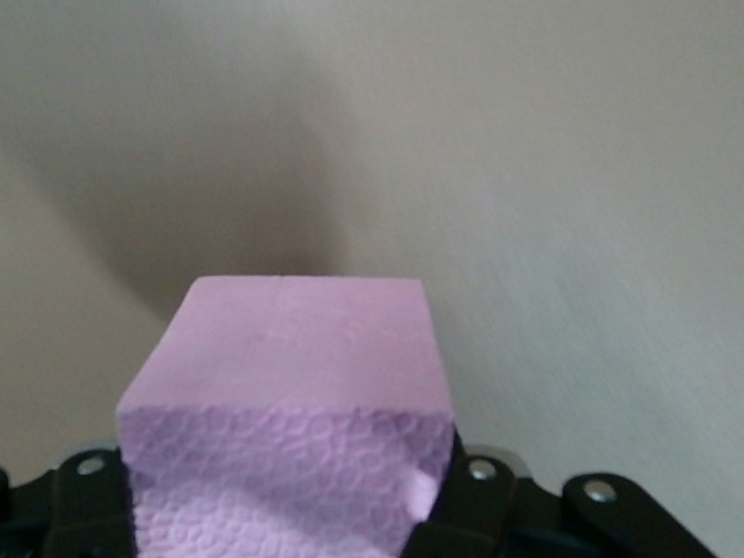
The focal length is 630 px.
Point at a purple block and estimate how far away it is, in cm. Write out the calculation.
Pixel: (284, 420)
Opposite edges: (119, 426), (452, 426)
Size in pixels = 452 - 119 = 333 px
Real size ≈ 6.0 cm
Distance from the camera = focal length × real size / size in pixels = 630 × 6.0 / 333 = 11.4 cm
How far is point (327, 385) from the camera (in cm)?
12.0
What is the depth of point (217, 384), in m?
0.120
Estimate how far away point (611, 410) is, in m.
0.239
